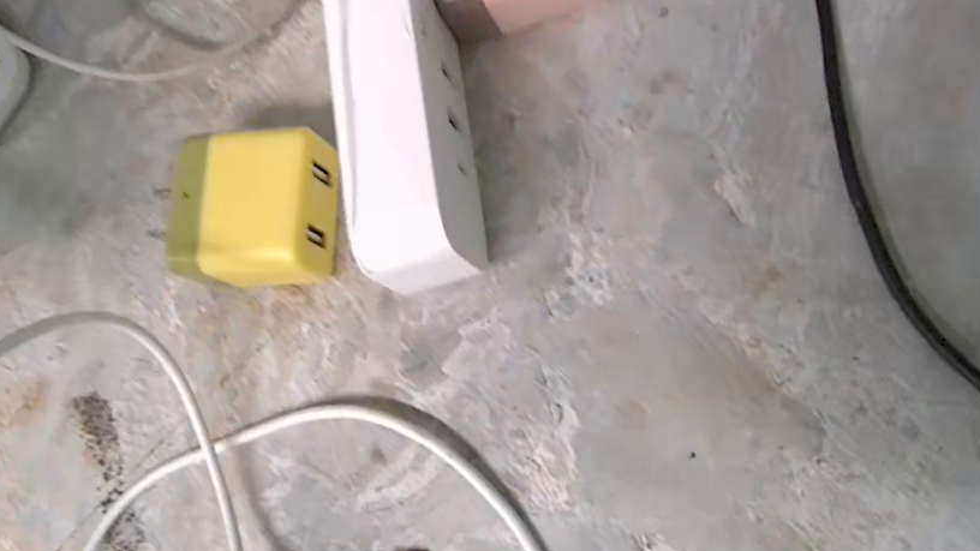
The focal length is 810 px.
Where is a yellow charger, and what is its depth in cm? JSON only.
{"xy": [255, 186], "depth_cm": 24.3}
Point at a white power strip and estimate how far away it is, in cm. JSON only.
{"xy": [407, 151], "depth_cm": 20.5}
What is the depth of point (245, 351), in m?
0.261
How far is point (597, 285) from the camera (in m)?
0.223
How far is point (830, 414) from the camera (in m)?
0.196
